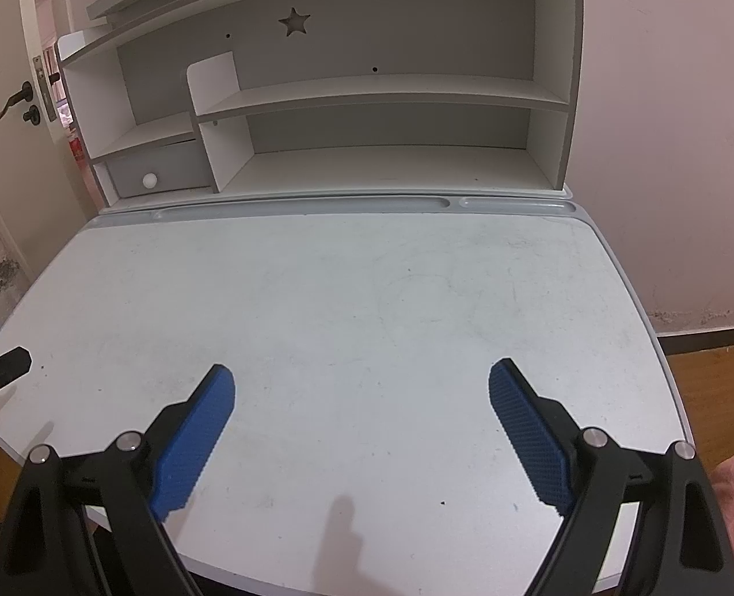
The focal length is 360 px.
the surface at (298, 239) z distance from camera:
15 inches
lens-to-surface at (455, 50) distance:
16 inches
spatial distance the surface at (298, 239) to the surface at (448, 489):
11 inches
greater camera distance (the surface at (259, 365), the surface at (448, 489)):
the surface at (259, 365)
the surface at (566, 528) vs the surface at (267, 102) nearer:
the surface at (566, 528)
true distance the surface at (566, 528) to the surface at (267, 102):
18 inches
the surface at (284, 58) distance from viewpoint:
18 inches
